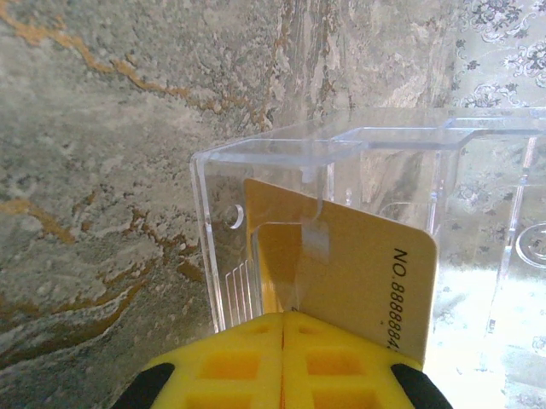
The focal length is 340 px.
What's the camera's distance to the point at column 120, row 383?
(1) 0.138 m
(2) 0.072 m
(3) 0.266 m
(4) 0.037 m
2
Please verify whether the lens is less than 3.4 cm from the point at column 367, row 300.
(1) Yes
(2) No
2
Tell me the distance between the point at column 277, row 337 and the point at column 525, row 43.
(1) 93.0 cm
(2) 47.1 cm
2
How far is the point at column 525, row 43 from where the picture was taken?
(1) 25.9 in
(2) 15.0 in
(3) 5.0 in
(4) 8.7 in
2
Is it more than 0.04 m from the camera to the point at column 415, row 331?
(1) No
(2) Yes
2
